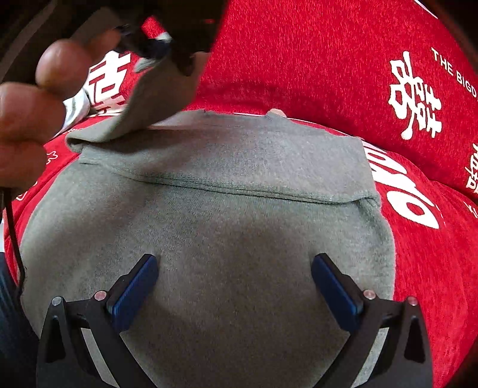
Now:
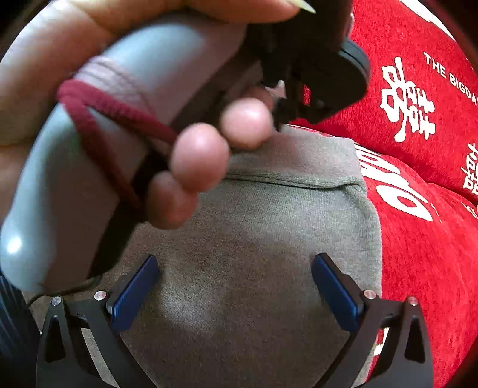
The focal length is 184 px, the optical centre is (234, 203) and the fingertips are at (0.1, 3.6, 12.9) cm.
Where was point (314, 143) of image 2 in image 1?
[323, 145]
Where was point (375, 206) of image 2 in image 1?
[388, 221]
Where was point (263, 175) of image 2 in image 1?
[272, 191]
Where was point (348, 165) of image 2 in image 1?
[361, 174]
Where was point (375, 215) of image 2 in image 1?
[391, 236]
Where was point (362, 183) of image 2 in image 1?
[377, 197]
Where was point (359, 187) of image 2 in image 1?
[373, 201]
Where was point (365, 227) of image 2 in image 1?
[380, 250]
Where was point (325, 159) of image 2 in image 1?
[336, 166]
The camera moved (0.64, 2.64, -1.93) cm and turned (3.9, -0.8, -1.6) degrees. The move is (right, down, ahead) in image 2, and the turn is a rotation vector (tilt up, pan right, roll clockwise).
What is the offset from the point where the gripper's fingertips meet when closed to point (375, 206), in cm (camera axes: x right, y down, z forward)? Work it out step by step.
Same point in image 1: (388, 221)
Lens distortion: too large to triangulate
Depth by eye ≈ 15.7 cm
Right of the camera ≈ 15.3 cm
Down from the camera ≈ 0.3 cm
From the fingertips = (right, down, depth) - fingertips = (15.3, 0.3, 15.7) - (0.1, 3.6, 12.9) = (15.2, -3.3, 2.8) cm
Between the fingers? no
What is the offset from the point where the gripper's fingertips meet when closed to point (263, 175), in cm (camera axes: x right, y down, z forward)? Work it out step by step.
Same point in image 1: (272, 191)
Lens distortion: small
Without the rotation = (272, 191) rotated by (-3.9, 0.8, 1.6) degrees = (275, 205)
Parallax in y = 205 - 175 = 30 px
Pixels from centre = 205 - 203 = 2 px
Depth = (focal length × move down - pixels from centre × move ahead) / parallax = (184 × 2.64 - 2 × (-1.93)) / 30 = (485.76 - (-3.86)) / 30 = 489.62 / 30 = 16.3 cm
Right of the camera = (x - centre x) × depth / focal length = (263 - 234) × 16.3 / 184 = 2.6 cm
Down from the camera = (y - centre y) × depth / focal length = (175 - 203) × 16.3 / 184 = -2.5 cm
From the fingertips = (right, down, depth) - fingertips = (2.6, -2.5, 16.3) - (0.1, 3.6, 12.9) = (2.5, -6.1, 3.4) cm
Between the fingers? no
